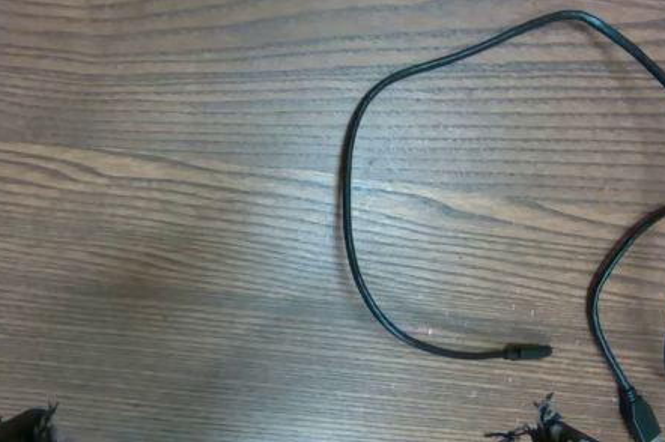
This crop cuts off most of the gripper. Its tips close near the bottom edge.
Input: What forward distance along the gripper's axis separates the fingertips from the plug located at [637, 412] in cm?
Output: 16.2cm.
Input: Work out how far left or right the plug located at [637, 412] is from the claw. In cm, please.
Output: 21.2cm right.
